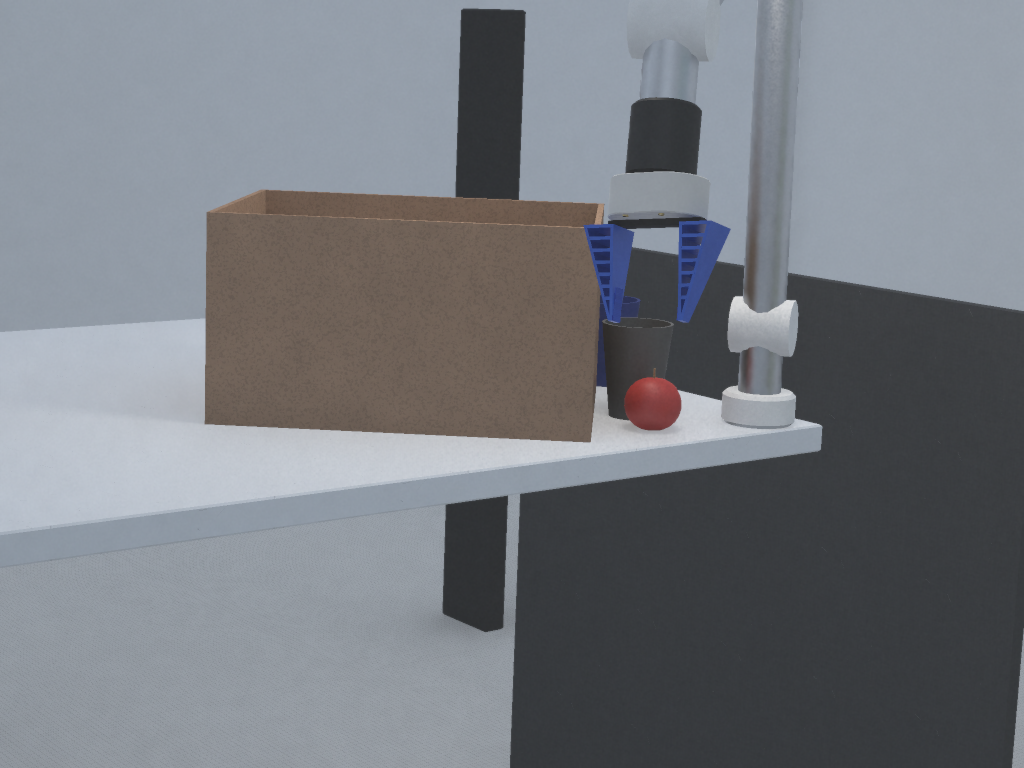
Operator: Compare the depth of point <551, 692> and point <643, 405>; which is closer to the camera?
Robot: point <643, 405>
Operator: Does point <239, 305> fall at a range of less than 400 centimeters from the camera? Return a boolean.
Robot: True
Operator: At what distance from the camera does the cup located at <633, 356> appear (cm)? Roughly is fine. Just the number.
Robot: 213
